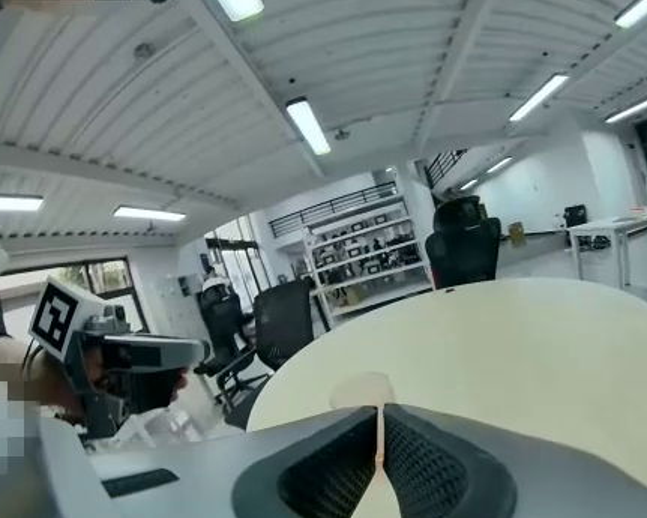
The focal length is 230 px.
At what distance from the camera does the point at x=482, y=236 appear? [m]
1.066 m

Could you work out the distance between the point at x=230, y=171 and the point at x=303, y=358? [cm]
358.1 cm

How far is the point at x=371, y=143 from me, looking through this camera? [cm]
392.3 cm

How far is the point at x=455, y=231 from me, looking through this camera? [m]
1.079 m

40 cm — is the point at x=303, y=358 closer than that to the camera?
no

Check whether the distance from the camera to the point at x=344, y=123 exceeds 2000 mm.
yes

